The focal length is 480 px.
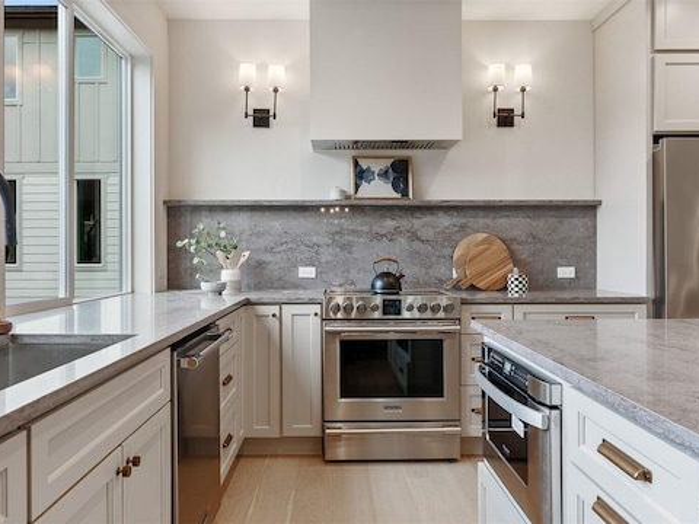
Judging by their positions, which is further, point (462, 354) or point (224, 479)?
point (462, 354)

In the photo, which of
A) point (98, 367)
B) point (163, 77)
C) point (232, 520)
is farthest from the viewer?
point (163, 77)

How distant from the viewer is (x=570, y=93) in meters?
3.51

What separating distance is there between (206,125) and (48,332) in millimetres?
2238

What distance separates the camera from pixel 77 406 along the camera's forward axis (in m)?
1.01

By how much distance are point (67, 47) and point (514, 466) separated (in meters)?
2.66

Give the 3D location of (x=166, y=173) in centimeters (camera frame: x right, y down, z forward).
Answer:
(-129, -62, 339)

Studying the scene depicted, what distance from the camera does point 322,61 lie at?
300 cm

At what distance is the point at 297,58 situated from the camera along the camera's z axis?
11.3 ft

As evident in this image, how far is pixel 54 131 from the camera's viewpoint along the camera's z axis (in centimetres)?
232

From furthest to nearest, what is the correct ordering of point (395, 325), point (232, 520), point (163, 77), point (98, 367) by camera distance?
point (163, 77)
point (395, 325)
point (232, 520)
point (98, 367)

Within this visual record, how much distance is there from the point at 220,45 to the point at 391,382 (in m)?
2.58

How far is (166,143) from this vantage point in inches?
133

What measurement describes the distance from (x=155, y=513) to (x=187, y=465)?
265 mm

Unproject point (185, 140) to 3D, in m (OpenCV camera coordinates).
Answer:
(-1.17, -0.87, 3.42)

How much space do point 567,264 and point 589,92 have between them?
4.10ft

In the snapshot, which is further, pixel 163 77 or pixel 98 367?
pixel 163 77

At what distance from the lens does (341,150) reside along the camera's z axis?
136 inches

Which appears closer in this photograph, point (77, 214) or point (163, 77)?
point (77, 214)

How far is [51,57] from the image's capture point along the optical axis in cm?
229

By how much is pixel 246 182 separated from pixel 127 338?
2.11 metres

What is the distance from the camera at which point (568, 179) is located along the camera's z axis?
11.6 ft

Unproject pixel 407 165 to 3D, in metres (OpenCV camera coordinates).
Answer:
(0.41, -0.69, 3.46)
